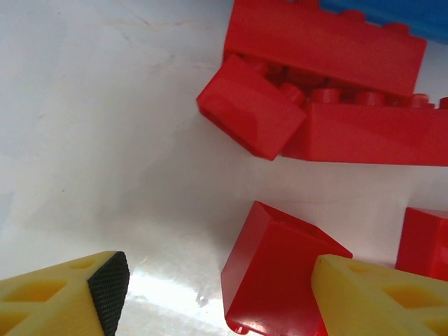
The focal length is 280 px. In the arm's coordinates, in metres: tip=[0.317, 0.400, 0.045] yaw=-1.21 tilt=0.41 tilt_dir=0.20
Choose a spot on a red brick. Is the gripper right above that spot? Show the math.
Red brick: at (273, 273)
Where the gripper would land: (222, 239)
Offset right in the picture ≈ 0.015 m
Offset up in the picture ≈ 0.000 m
Picture right, in the arm's axes = (cos(yaw), sin(yaw)) = (cos(-1.21), sin(-1.21)) = (0.353, -0.936)
Picture up, in the arm's axes = (-sin(yaw), cos(yaw)) = (0.936, 0.353)
Move = offset right × picture right + offset up × picture up = 0.015 × (0.353, -0.936) + 0.000 × (0.936, 0.353) = (0.005, -0.014) m
Target = tip + move = (0.317, 0.400) + (0.005, -0.014) = (0.322, 0.386) m
Distance to move = √(0.005² + (-0.014)²) = 0.015 m
Lined up (within 0.02 m)? 0.015 < 0.02, so yes
